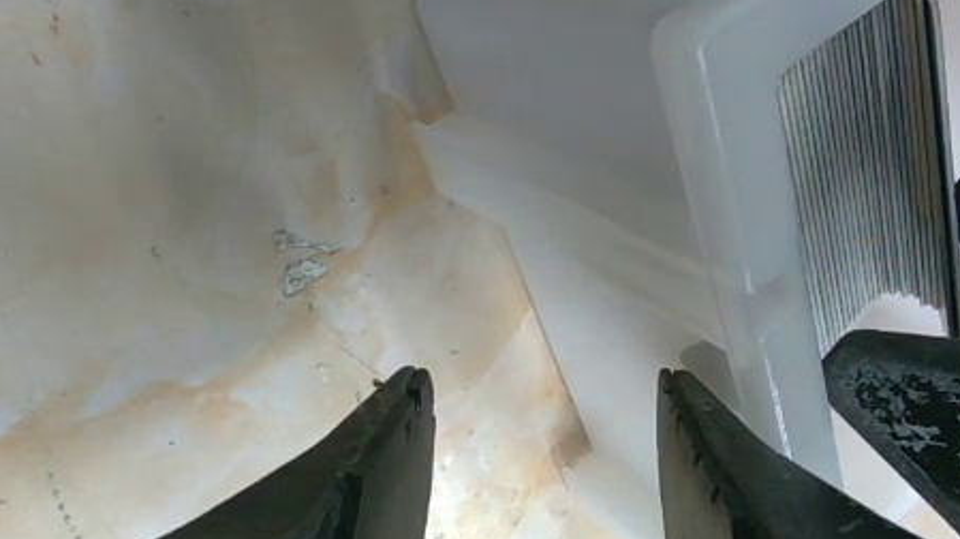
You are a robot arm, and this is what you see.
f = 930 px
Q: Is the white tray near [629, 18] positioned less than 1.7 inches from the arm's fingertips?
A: No.
